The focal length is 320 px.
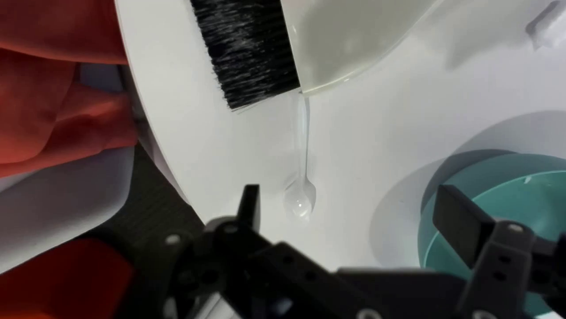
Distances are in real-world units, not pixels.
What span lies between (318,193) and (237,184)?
8.1 cm

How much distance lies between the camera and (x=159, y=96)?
0.27 metres

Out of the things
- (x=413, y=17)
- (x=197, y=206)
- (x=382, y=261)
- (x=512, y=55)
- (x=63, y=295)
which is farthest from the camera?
(x=63, y=295)

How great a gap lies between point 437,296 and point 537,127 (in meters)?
0.28

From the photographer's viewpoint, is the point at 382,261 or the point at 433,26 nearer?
the point at 433,26

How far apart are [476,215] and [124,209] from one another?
1.28 meters

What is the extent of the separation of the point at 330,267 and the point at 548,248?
0.933 ft

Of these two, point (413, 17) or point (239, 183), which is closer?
point (413, 17)

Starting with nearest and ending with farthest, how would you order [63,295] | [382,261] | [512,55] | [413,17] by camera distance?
[413,17] < [512,55] < [382,261] < [63,295]

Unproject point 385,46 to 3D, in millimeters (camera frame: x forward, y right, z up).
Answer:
(241, 75, 85)

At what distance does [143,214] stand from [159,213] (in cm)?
6.4

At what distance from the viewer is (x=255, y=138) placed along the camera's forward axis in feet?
0.97

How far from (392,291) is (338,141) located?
217 mm

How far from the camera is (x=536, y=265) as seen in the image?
113mm

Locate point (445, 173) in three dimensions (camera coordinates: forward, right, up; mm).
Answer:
(311, 154, -12)

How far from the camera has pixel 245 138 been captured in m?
0.29

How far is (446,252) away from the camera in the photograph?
13.19 inches

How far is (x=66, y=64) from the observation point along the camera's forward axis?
40.3cm

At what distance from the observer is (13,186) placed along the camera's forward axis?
1.367 ft

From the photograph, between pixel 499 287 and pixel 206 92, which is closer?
pixel 499 287

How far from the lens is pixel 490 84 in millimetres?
269

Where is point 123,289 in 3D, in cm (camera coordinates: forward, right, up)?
(117.7, -58.5, -46.4)

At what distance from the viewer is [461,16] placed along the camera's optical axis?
0.802 feet
